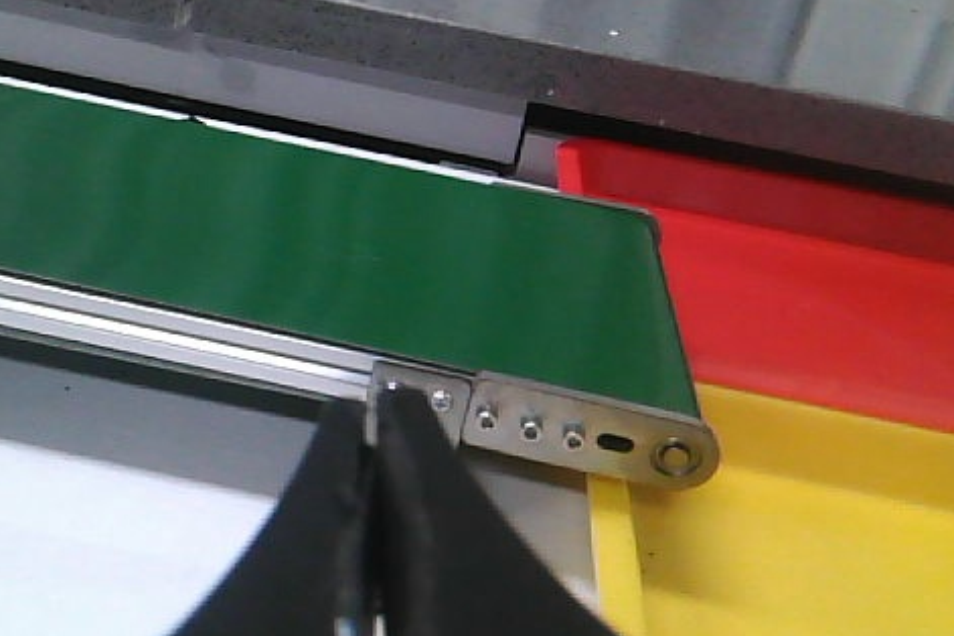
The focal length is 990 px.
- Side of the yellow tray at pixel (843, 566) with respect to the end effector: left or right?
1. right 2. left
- 1.
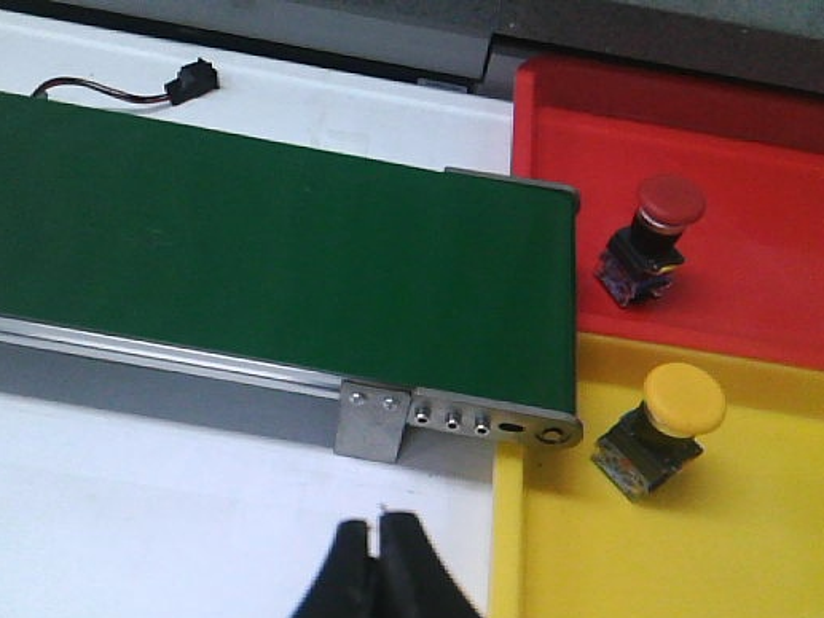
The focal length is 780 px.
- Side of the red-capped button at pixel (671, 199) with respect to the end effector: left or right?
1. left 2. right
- 2.
